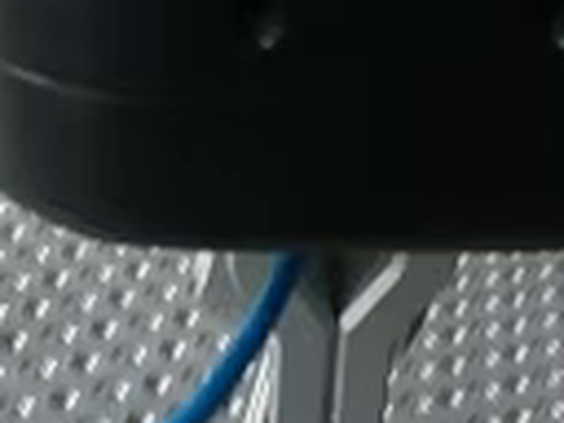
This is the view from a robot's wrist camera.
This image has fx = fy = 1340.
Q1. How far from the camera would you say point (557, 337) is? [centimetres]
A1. 43.8

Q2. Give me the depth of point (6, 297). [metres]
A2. 0.371

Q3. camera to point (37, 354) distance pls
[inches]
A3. 13.7

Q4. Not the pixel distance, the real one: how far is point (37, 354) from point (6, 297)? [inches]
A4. 1.2

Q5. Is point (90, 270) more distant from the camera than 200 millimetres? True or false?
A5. true

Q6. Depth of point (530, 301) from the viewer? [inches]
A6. 18.0

